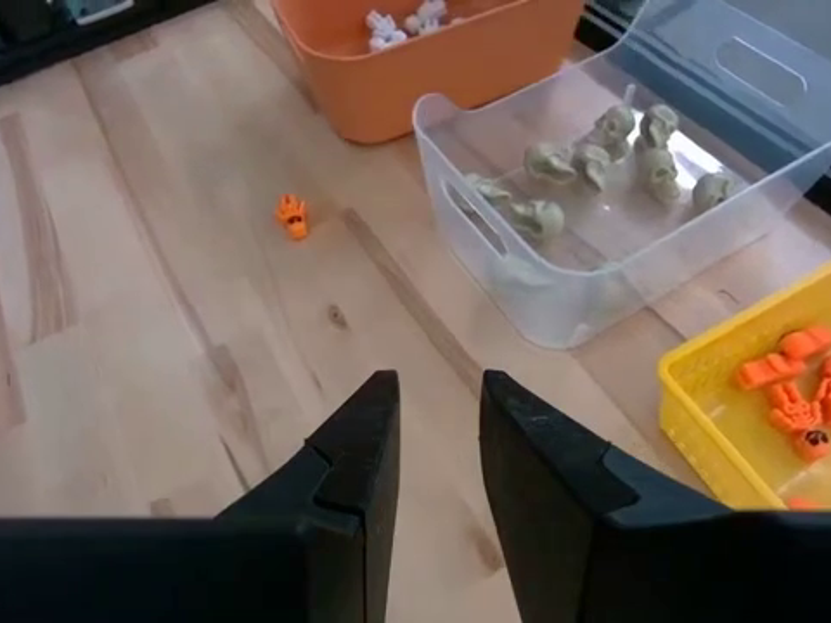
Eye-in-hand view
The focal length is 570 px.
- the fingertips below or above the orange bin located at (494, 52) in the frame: Below
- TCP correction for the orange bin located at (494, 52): Right by 2.0 inches, up by 3.3 inches
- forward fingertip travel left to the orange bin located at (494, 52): 11.6 inches
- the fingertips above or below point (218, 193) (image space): Below
